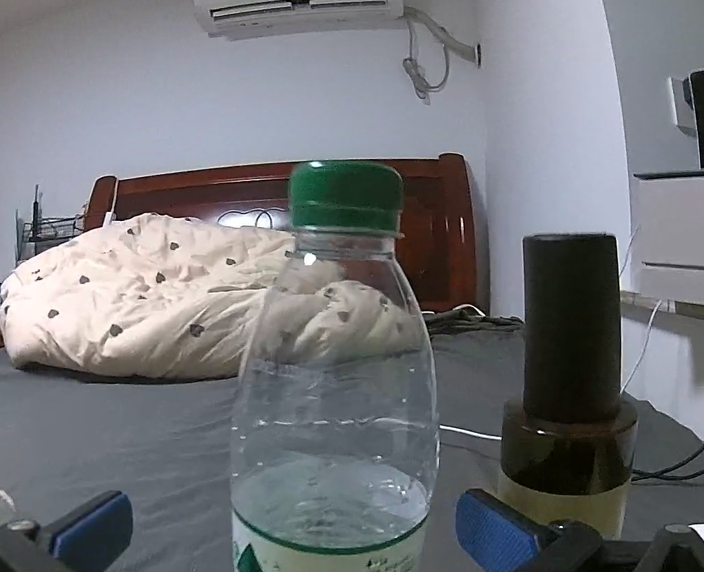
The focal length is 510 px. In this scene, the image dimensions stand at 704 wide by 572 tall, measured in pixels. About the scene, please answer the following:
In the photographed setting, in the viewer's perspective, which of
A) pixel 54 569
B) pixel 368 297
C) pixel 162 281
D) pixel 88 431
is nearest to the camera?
pixel 54 569

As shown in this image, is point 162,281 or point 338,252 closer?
point 338,252

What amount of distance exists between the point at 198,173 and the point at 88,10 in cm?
109.2

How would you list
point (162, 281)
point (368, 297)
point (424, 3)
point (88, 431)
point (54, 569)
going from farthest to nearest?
point (424, 3)
point (162, 281)
point (88, 431)
point (368, 297)
point (54, 569)

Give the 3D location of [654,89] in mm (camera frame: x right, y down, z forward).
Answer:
(516, -353, 718)

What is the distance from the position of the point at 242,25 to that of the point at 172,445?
1.889 meters

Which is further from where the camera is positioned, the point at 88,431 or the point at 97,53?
the point at 97,53

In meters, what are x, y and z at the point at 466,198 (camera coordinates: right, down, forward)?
(0.415, -0.323, 1.815)

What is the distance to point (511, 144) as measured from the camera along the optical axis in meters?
1.506

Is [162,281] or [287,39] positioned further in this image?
[287,39]

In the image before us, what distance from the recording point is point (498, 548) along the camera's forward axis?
0.350ft

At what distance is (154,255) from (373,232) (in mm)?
1116

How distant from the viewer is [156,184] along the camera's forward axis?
1.889 metres

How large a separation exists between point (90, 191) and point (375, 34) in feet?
4.420

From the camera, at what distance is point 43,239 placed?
197.1cm

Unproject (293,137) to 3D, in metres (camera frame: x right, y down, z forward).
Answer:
(-0.214, -0.582, 1.931)

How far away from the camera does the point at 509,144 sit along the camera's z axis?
1526 millimetres

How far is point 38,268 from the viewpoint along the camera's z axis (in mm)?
1024

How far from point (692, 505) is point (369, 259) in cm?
37.9

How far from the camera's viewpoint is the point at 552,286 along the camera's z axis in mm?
133

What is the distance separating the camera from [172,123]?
1949 millimetres

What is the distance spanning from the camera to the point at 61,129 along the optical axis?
197.0 cm

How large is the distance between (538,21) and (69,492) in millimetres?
1317
